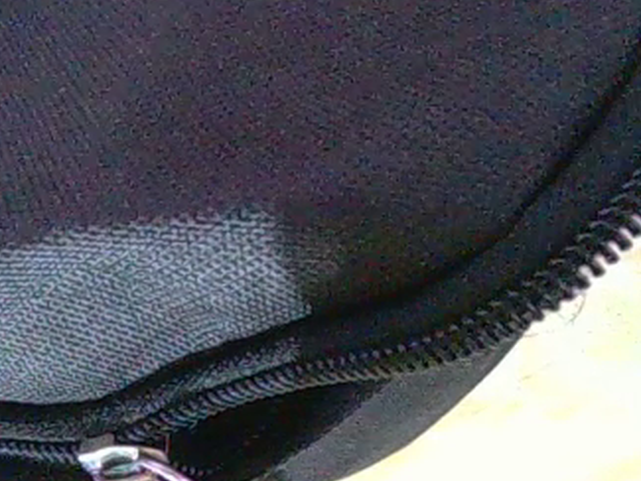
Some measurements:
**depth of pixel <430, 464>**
approximately 218 millimetres

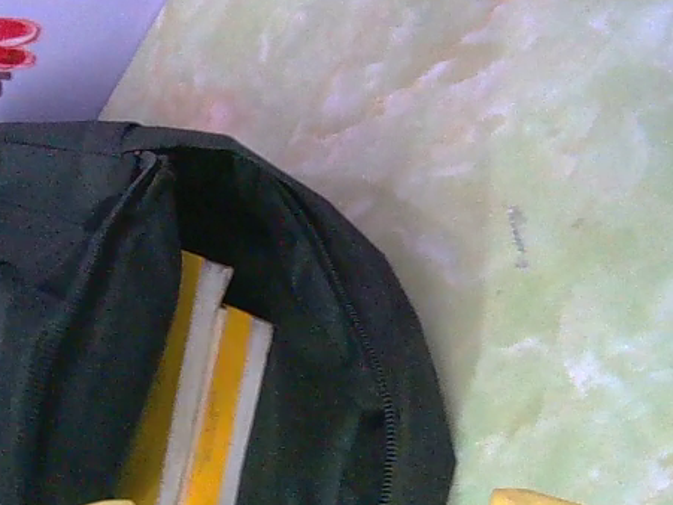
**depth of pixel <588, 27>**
approximately 225 millimetres

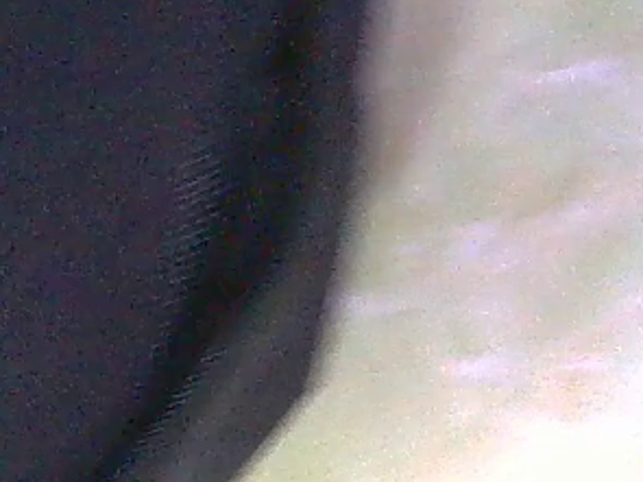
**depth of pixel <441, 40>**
approximately 199 millimetres

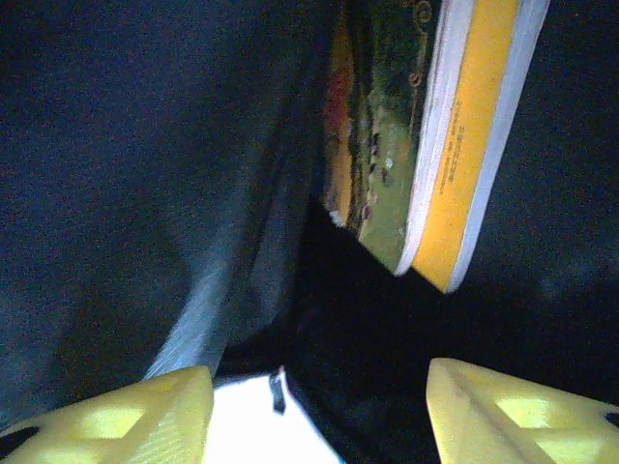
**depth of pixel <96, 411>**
approximately 71 millimetres

